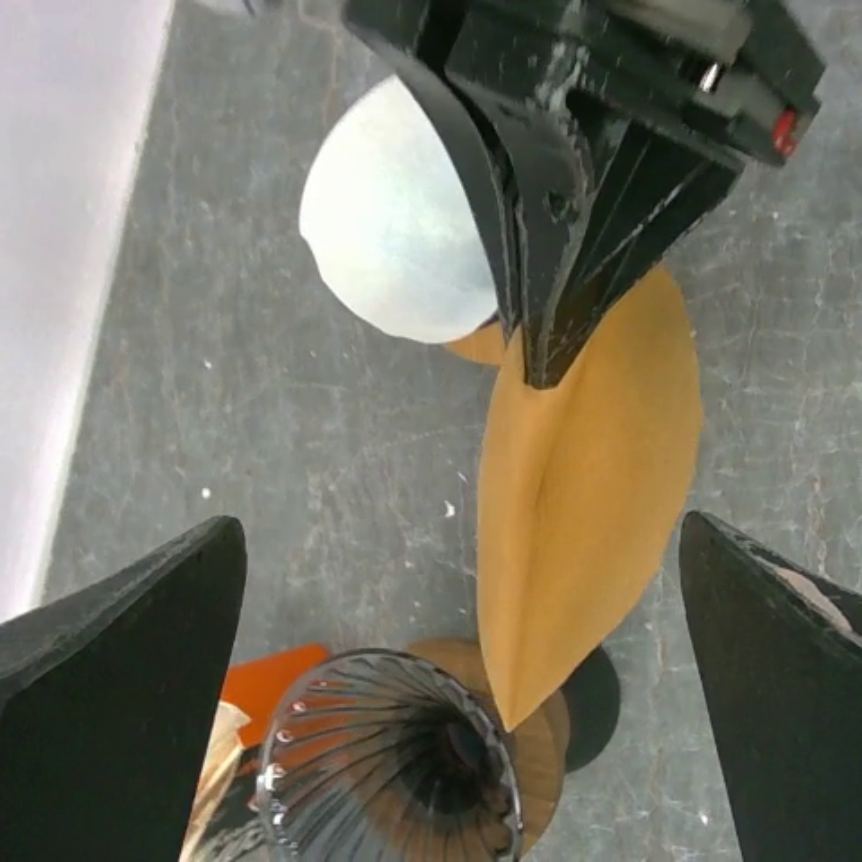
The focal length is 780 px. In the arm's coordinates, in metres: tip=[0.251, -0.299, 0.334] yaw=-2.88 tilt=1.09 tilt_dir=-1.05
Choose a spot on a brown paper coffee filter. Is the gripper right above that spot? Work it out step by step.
Brown paper coffee filter: pixel (591, 440)
Going straight down, the gripper lands at: (579, 536)
Gap right in the picture ≈ 0.002 m
Gap up in the picture ≈ 0.027 m
Picture right, in the arm's axes = (cos(yaw), sin(yaw)) = (cos(-2.88), sin(-2.88)) = (-0.966, -0.259)
Picture up, in the arm's axes = (-sin(yaw), cos(yaw)) = (0.259, -0.966)
Move = gap right × picture right + gap up × picture up = 0.002 × (-0.966, -0.259) + 0.027 × (0.259, -0.966) = (0.005, -0.027) m
New position = tip + move = (0.251, -0.299) + (0.005, -0.027) = (0.256, -0.326) m
Length of the move = √(0.005² + (-0.027)²) = 0.027 m
Lined up (within 0.02 m)? 0.027 ≥ 0.02, so no
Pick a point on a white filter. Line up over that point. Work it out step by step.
White filter: pixel (385, 216)
Going straight down, the gripper lands at: (579, 536)
Gap right in the picture ≈ -0.076 m
Gap up in the picture ≈ 0.117 m
Picture right, in the arm's axes = (cos(yaw), sin(yaw)) = (cos(-2.88), sin(-2.88)) = (-0.966, -0.259)
Picture up, in the arm's axes = (-sin(yaw), cos(yaw)) = (0.259, -0.966)
Move = gap right × picture right + gap up × picture up = -0.076 × (-0.966, -0.259) + 0.117 × (0.259, -0.966) = (0.104, -0.093) m
New position = tip + move = (0.251, -0.299) + (0.104, -0.093) = (0.355, -0.392) m
Length of the move = √(0.104² + (-0.093)²) = 0.140 m
Already lined up (within 0.02 m)? 0.140 ≥ 0.02, so no
